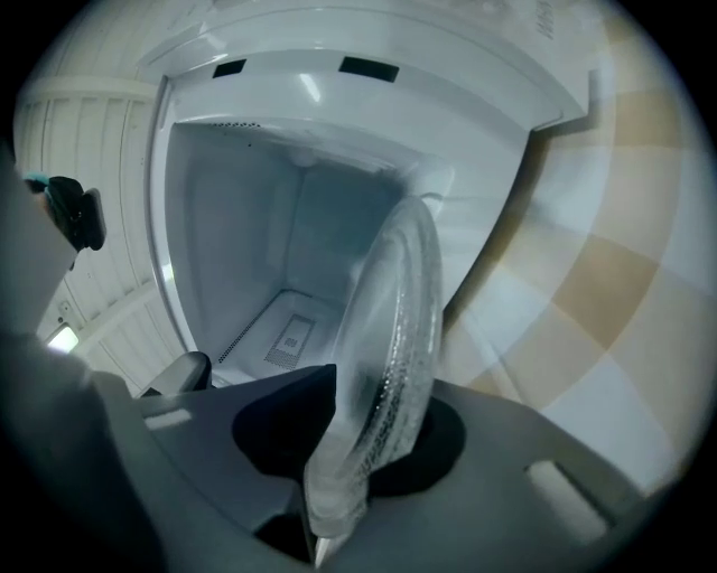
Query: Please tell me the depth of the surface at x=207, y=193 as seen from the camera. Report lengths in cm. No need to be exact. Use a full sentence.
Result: Along the camera's viewing axis, the surface at x=207, y=193 is 13 centimeters out.
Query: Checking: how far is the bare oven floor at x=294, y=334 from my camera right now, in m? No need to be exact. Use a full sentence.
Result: From where the picture was taken, the bare oven floor at x=294, y=334 is about 0.31 meters away.
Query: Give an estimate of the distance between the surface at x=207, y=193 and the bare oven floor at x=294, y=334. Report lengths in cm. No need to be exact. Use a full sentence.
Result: The surface at x=207, y=193 and the bare oven floor at x=294, y=334 are 27 centimeters apart.
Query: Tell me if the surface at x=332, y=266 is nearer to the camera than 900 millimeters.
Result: Yep
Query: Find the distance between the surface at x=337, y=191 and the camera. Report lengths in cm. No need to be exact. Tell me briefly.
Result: The surface at x=337, y=191 is at a depth of 26 centimeters.
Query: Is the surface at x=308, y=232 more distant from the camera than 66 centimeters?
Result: Nope
